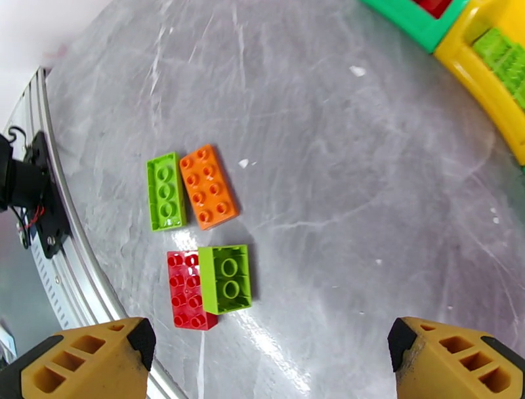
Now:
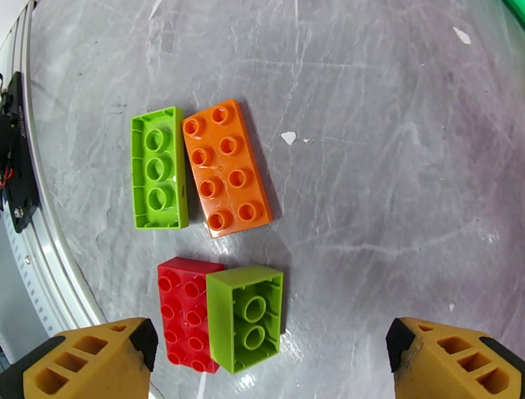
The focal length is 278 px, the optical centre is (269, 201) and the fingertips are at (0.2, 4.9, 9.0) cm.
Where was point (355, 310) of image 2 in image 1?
[302, 270]
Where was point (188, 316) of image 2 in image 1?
[187, 285]
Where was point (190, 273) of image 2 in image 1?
[188, 252]
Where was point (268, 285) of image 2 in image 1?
[238, 255]
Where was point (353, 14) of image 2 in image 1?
[279, 78]
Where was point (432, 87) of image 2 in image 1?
[333, 114]
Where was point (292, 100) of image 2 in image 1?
[244, 140]
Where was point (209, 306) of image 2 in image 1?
[200, 274]
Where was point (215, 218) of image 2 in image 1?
[202, 215]
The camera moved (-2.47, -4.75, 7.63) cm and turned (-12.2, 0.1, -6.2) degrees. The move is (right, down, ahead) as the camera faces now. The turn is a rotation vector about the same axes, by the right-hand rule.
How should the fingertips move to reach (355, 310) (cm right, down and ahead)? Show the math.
Same point in image 1: (302, 270)
Lens distortion: too large to triangulate
Depth ≈ 13.2 cm
Right of the camera ≈ 4.6 cm
Down from the camera ≈ 5.7 cm
Offset = (right, down, depth) - fingertips = (4.6, 5.7, 13.2) - (0.2, 4.9, 9.0) = (4.4, 0.8, 4.2) cm
If I closed now, would that point be between the fingertips? no
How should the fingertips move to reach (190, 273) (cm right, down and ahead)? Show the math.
Same point in image 1: (188, 252)
Lens distortion: small
With the camera's turn undone = (188, 252) rotated by (12.2, -0.1, 6.2) degrees = (187, 183)
Disparity in y = 183 - 273 = -90 px
Pixels from centre = 183 - 201 = -18 px
Depth = (focal length · move down - pixels from centre · move ahead) / disparity = (278 · (-4.75) - (-18) · 7.63) / (-90) = (-1320.5 - (-137.34)) / (-90) = -1183.16 / (-90) = 13.1 cm
Right of the camera ≈ -3.9 cm
Down from the camera ≈ 3.6 cm
Offset = (right, down, depth) - fingertips = (-3.9, 3.6, 13.1) - (0.2, 4.9, 9.0) = (-4.1, -1.3, 4.1) cm
If I closed now, would that point be between the fingertips? no
